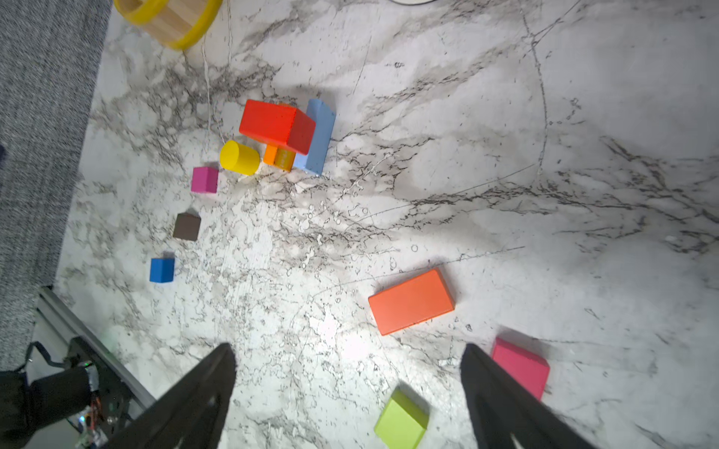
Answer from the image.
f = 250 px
What is the distance between the camera and the orange brick at x=412, y=301? Tell me briefly.
Estimated at 19 centimetres.

whether the surface at x=209, y=252 is farther from the viewer than the green cube at x=402, y=421
yes

Camera-wise, the surface at x=157, y=363 or the surface at x=394, y=68, which is closer? Tell me briefly.
The surface at x=394, y=68 is closest.

Please tell me whether the surface at x=437, y=308 or the surface at x=329, y=302 is farther from the camera. Tell me briefly.
The farther one is the surface at x=329, y=302.

For this image, determine the depth of the surface at x=292, y=393. Tell me briefly.
Looks like 24 centimetres.

Depth estimate for the surface at x=349, y=319, please. Tell me briefly.
Somewhere near 23 centimetres.

